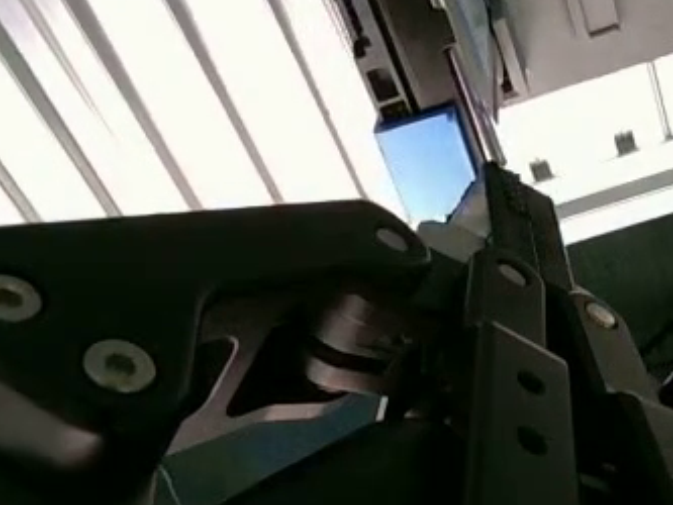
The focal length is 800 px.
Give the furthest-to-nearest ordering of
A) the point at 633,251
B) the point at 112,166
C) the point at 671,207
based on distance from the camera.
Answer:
the point at 633,251, the point at 112,166, the point at 671,207

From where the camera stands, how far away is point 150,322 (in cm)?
8.4

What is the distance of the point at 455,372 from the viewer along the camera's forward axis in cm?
9.7

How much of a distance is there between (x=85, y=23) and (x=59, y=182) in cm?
8.1

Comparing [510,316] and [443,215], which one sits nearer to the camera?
[510,316]

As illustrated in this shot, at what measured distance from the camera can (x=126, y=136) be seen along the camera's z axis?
38.2 cm

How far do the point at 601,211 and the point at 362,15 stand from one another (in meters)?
0.22

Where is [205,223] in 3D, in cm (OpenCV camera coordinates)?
(-1.6, -0.4, 10.1)

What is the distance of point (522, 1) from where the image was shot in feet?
1.03

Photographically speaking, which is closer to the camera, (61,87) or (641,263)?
(61,87)

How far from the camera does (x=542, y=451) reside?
0.08m

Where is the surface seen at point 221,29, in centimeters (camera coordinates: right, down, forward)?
(-4.7, -9.4, 35.0)

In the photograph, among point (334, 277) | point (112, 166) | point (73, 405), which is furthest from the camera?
point (112, 166)

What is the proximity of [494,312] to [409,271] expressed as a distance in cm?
1.3

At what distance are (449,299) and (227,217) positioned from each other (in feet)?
0.11

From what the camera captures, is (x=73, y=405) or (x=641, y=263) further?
(x=641, y=263)

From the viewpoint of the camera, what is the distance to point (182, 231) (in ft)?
0.32

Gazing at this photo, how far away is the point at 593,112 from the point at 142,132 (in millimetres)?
203

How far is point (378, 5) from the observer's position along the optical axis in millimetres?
181

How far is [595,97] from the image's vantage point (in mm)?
339

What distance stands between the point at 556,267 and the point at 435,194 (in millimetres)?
70

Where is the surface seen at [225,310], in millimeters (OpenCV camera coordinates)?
(-13, 7, 95)

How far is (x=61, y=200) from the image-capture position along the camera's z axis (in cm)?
40.5
